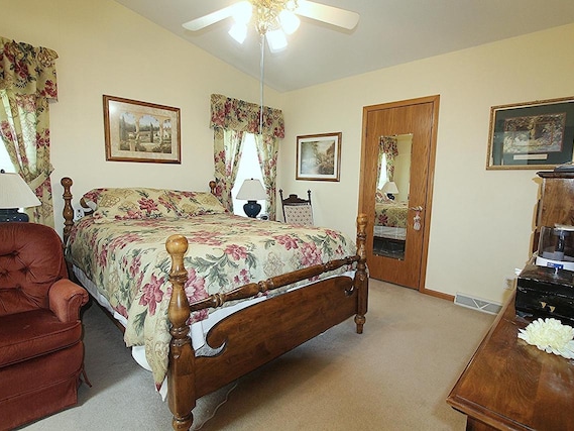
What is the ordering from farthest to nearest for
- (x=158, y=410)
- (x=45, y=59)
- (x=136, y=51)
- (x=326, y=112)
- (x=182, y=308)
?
1. (x=326, y=112)
2. (x=136, y=51)
3. (x=45, y=59)
4. (x=158, y=410)
5. (x=182, y=308)

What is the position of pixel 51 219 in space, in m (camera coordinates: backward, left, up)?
(-3.01, 2.23, -0.04)

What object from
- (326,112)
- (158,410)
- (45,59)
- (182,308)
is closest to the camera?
(182,308)

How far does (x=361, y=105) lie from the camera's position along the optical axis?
399 centimetres

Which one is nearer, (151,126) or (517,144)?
(517,144)

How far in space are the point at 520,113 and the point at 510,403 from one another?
300 cm

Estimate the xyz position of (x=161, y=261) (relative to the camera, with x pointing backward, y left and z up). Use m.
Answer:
(-1.59, 0.63, -0.23)

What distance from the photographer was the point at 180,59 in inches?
149

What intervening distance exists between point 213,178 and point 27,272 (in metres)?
2.52

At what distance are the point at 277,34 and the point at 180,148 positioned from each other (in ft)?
6.91

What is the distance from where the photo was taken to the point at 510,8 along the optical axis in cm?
250

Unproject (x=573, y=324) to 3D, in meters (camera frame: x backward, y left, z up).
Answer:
(-1.09, -0.97, -0.37)

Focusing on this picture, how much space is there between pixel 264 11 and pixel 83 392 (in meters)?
2.55

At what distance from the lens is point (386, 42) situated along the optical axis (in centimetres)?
321

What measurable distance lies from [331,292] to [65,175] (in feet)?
9.14

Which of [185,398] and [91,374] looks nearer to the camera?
[185,398]

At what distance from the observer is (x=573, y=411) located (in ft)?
2.21

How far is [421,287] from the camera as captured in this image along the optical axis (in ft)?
12.0

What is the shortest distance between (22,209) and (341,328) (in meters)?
3.03

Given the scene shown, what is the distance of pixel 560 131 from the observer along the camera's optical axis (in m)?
2.71

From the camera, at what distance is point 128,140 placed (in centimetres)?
347

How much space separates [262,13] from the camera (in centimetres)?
204

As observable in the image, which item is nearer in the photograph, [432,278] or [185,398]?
[185,398]
